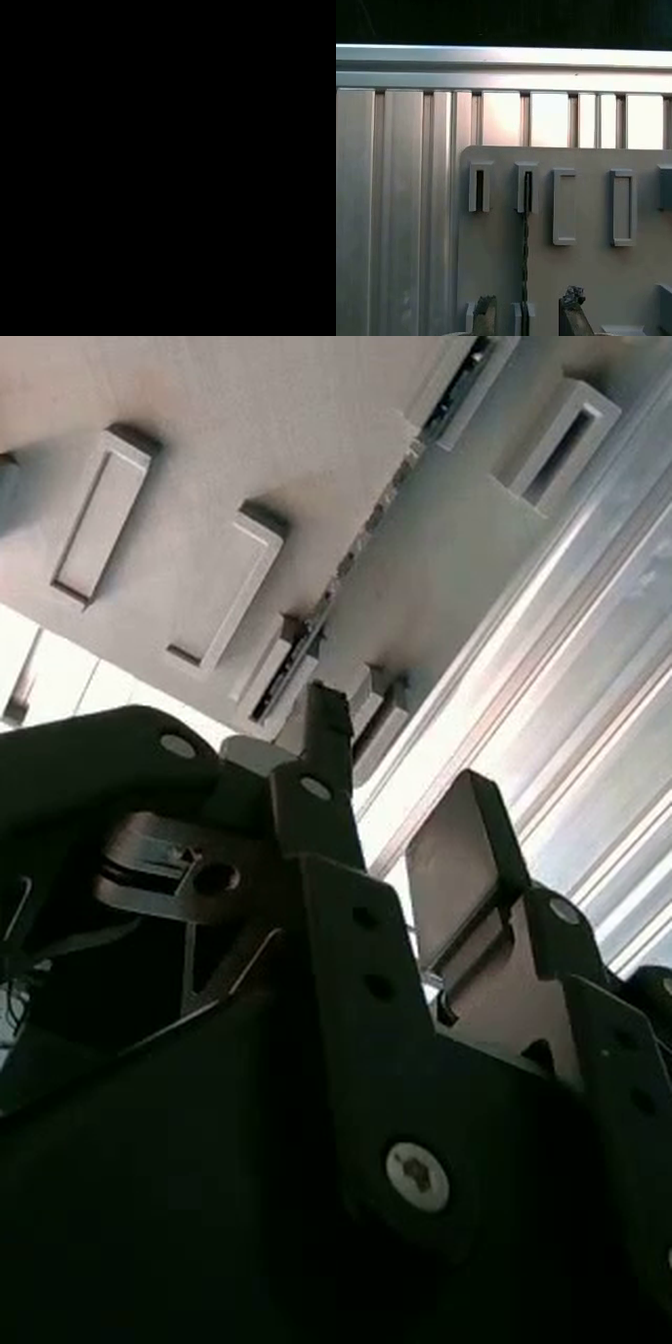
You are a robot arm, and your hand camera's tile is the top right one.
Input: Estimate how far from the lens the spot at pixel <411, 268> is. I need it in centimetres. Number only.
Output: 31.4
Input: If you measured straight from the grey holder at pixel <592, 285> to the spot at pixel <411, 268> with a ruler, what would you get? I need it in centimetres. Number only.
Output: 14.5
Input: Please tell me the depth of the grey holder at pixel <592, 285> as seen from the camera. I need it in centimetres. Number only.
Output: 31.1
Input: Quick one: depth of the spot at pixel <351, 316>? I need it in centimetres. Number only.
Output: 31.3
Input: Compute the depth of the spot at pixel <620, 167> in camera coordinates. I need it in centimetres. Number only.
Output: 31.1
